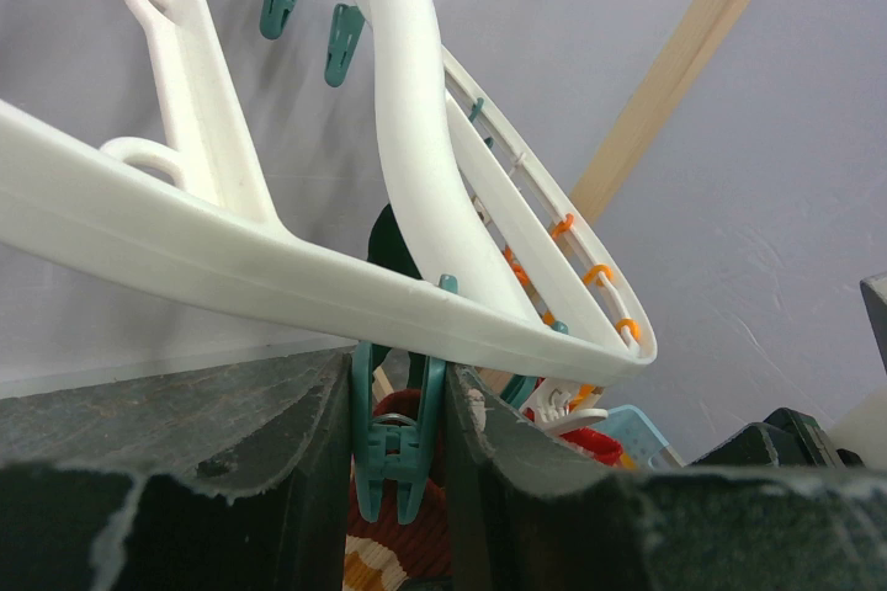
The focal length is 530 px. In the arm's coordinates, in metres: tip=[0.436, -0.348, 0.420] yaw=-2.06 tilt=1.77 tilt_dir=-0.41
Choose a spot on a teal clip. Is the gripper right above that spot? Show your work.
Teal clip: pixel (409, 437)
Going straight down, the gripper lands at: (398, 363)
Gap right in the picture ≈ 0.004 m
Gap up in the picture ≈ -0.024 m
Picture right, in the arm's axes = (cos(yaw), sin(yaw)) = (cos(-2.06), sin(-2.06)) = (-0.470, -0.883)
Picture up, in the arm's axes = (-sin(yaw), cos(yaw)) = (0.883, -0.470)
Move = gap right · picture right + gap up · picture up = 0.004 · (-0.470, -0.883) + (-0.024) · (0.883, -0.470) = (-0.023, 0.008) m
Goal = tip + move = (0.436, -0.348) + (-0.023, 0.008) = (0.413, -0.340) m
Distance to move = √((-0.023)² + 0.008²) = 0.024 m
Lined up (within 0.02 m)? 0.024 ≥ 0.02, so no
